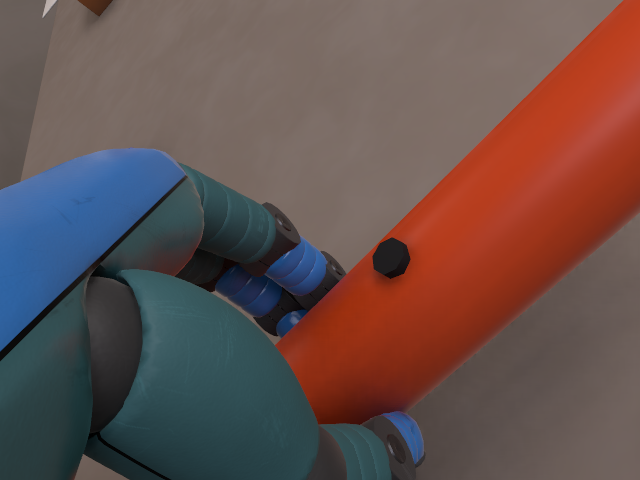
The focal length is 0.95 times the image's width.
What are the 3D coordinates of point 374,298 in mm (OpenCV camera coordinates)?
(14, 15, 153)

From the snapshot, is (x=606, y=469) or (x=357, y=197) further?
(x=357, y=197)

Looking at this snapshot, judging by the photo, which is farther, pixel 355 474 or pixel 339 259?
pixel 339 259

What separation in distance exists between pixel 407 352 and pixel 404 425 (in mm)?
19

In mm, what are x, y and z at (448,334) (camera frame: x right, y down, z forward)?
(32, 23, 149)

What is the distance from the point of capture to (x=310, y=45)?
39.8cm

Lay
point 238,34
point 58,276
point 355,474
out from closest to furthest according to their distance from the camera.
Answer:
point 58,276, point 355,474, point 238,34

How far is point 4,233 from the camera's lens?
7.6cm

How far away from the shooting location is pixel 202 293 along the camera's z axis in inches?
3.69

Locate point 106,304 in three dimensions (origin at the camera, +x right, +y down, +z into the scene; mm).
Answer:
(-29, 9, 83)

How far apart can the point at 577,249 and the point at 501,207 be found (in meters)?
0.021

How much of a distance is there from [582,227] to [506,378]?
0.084 metres

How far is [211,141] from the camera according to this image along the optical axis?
0.433 metres

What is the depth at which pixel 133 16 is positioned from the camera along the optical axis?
28.02 inches

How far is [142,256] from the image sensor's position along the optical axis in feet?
0.330

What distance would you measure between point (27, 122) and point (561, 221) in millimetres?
2790

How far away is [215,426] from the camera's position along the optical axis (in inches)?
3.42

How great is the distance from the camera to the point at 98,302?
0.082 meters

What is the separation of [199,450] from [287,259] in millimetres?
91

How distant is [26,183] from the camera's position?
0.326 feet

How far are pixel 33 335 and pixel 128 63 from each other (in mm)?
633

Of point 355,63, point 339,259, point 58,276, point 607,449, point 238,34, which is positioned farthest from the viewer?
point 238,34
